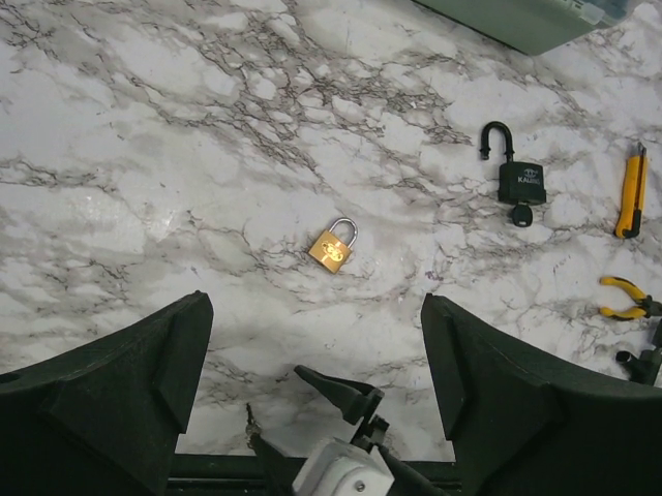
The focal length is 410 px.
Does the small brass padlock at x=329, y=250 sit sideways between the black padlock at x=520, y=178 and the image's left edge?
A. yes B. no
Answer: A. yes
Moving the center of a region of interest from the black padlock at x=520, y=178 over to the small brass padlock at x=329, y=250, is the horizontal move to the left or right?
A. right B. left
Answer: B. left
